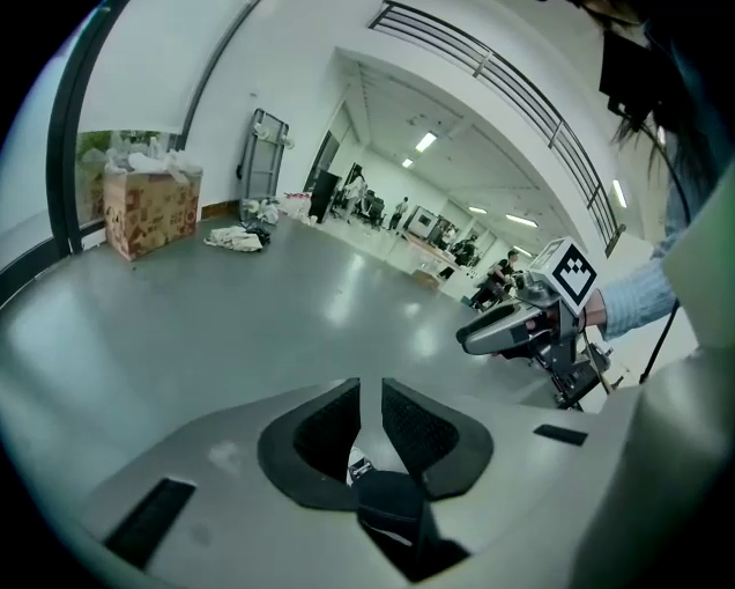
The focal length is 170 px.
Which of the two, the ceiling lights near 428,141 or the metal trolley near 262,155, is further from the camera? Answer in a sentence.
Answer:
Of the two, the ceiling lights near 428,141 and the metal trolley near 262,155, the farther is the ceiling lights.
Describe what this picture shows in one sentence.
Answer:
A fisheye view from a gripper shows a large white-walled indoor space with a grey floor, a cardboard box by the window, a second hand-held device on the right and people in the background.
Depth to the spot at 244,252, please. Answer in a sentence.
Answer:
The spot at 244,252 has a depth from the camera of 1194mm.
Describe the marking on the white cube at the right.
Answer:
A black-and-white square fiducial marker
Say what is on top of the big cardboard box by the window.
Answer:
Crumpled whitish plastic
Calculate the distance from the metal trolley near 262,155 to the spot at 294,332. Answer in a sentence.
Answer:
In the real scene, the metal trolley near 262,155 and the spot at 294,332 are separated by 1941mm, point to point.
